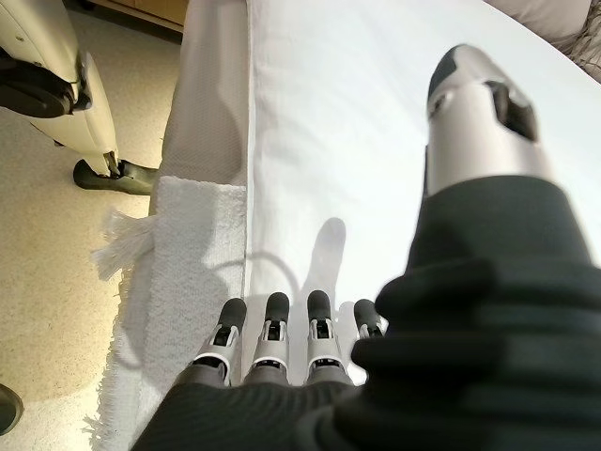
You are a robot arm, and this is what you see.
Operator: What's the range from the camera to point (177, 21) (mm)? Return JSON.
Robot: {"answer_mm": 798}
Operator: how far away is point (100, 59) from the camera in this shot
Answer in mm. Return JSON.
Robot: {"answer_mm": 697}
Operator: What is the depth value of point (81, 175) (mm)? Return JSON.
Robot: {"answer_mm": 576}
